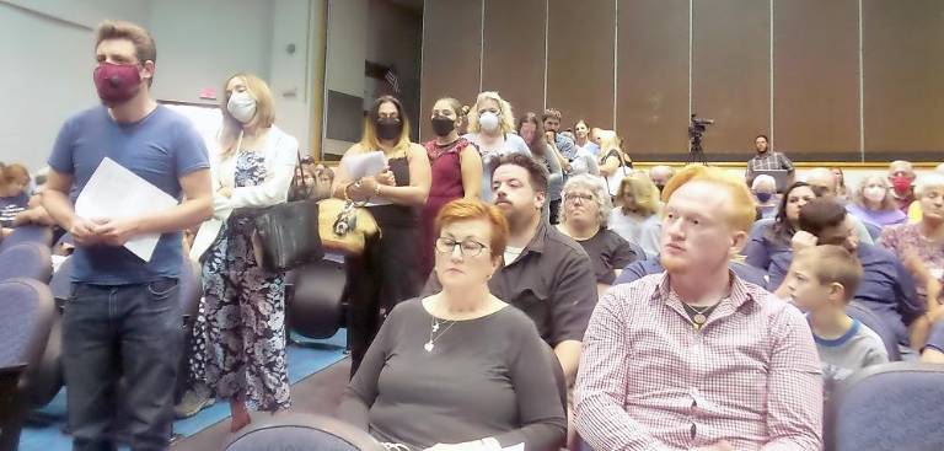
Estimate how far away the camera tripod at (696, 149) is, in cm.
851.6
